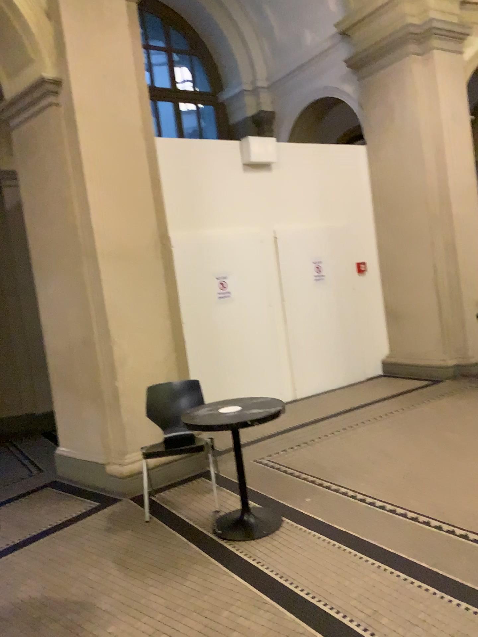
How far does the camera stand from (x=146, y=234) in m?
4.26

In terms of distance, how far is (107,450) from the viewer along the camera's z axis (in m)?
4.20

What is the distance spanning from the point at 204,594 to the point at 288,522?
0.79 metres

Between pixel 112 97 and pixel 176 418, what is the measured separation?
254 centimetres

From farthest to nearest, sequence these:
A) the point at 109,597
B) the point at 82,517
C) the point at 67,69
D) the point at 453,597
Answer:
1. the point at 67,69
2. the point at 82,517
3. the point at 109,597
4. the point at 453,597

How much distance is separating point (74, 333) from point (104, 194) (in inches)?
45.4

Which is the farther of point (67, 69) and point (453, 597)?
point (67, 69)

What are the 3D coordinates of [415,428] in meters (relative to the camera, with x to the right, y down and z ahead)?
(1.58, 1.04, 4.71)

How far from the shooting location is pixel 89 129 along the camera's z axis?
13.2 ft

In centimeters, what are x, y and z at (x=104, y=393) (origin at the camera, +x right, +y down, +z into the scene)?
(-105, 64, 416)

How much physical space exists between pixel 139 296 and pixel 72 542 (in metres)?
1.82

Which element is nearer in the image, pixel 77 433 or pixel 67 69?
pixel 67 69

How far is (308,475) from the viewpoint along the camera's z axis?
155 inches

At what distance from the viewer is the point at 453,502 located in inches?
126

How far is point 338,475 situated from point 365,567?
4.05 feet

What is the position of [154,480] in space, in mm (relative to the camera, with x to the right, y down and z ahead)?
(-648, 1310, 4109)

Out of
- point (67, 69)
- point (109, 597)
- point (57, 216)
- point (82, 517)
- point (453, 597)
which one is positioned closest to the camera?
point (453, 597)

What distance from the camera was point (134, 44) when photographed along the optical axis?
167 inches

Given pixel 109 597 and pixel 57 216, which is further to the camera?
pixel 57 216

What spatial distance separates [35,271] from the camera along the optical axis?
4539mm

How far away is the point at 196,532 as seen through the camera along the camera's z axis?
325cm

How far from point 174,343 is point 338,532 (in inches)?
79.9

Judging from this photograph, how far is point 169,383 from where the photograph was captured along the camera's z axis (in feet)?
13.6
